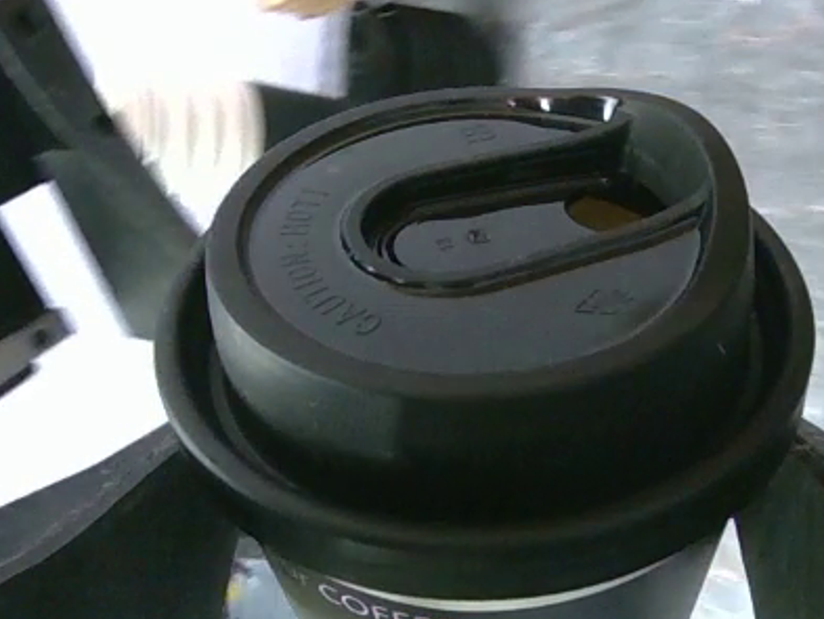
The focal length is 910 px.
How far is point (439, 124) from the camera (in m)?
0.13
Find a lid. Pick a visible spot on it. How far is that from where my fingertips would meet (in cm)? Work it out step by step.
Where the fingertips would meet: at (484, 411), depth ≈ 15.0 cm
Lid: at (483, 244), depth ≈ 11.3 cm
Ahead = object depth - fingertip depth = 11.3 - 15.0 = -3.7 cm
Right of the fingertips ≈ 0.0 cm
Down from the fingertips ≈ -2.5 cm
Straight-line distance = sqrt(ahead^2 + right^2 + down^2) = sqrt((-3.7)^2 + 0.0^2 + (-2.5)^2) = 4.5 cm
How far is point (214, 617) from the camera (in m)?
0.13
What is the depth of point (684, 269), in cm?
10.3
